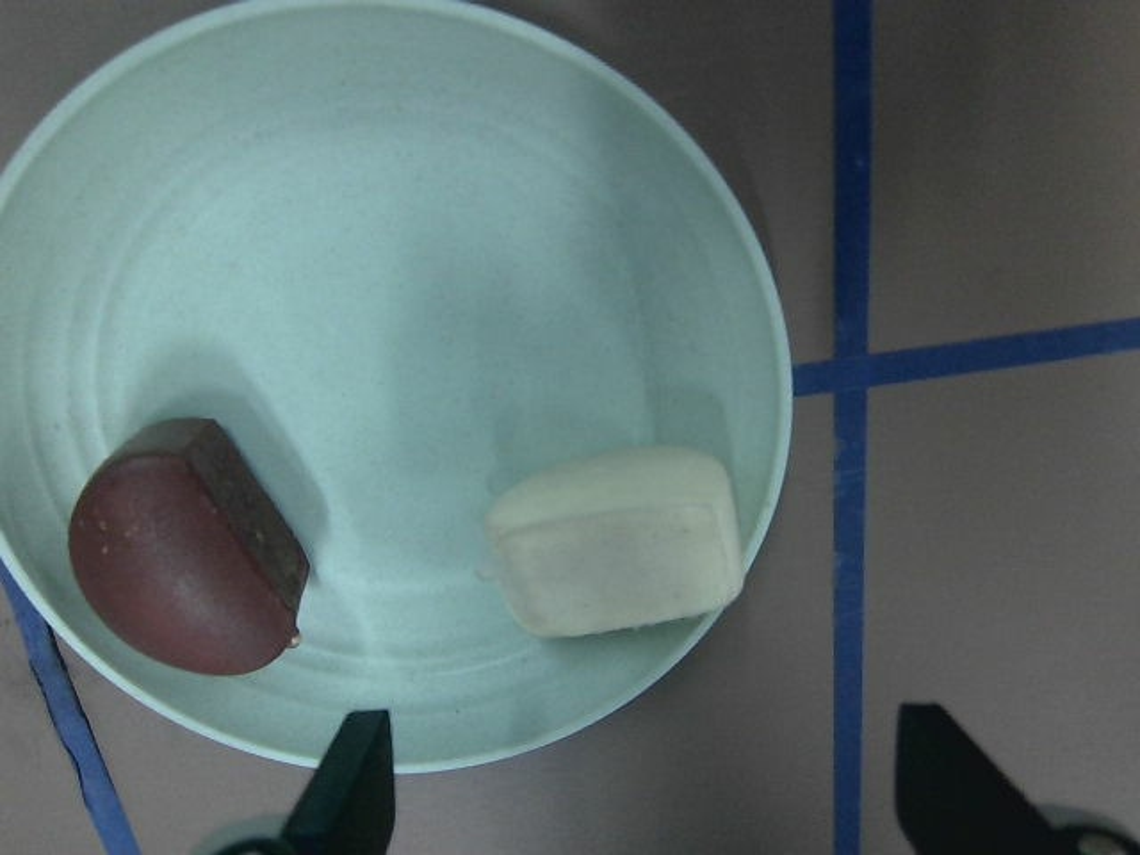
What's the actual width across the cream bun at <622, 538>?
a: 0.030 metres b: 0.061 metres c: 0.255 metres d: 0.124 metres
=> b
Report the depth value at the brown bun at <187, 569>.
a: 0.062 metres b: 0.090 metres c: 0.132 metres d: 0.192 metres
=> d
